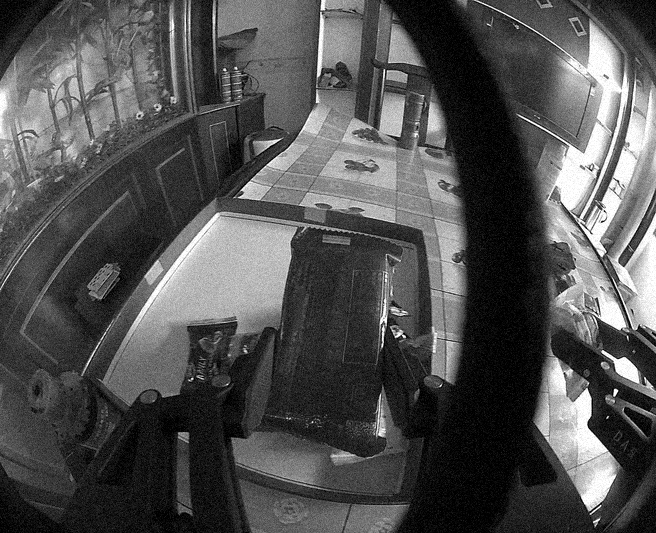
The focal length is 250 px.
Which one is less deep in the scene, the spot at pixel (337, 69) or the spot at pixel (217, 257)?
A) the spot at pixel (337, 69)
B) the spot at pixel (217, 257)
B
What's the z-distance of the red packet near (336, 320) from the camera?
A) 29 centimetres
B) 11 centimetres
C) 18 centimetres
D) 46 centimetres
B
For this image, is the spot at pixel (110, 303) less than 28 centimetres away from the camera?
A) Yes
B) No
B
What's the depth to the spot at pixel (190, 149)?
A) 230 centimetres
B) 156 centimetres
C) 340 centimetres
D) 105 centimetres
D
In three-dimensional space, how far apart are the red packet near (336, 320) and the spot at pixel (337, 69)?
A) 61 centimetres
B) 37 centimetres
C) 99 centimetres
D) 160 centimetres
D
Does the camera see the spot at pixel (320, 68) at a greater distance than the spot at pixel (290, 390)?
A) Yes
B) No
A
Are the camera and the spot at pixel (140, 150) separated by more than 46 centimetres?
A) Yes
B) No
A
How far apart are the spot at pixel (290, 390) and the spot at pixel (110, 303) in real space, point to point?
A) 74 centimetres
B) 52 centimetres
A
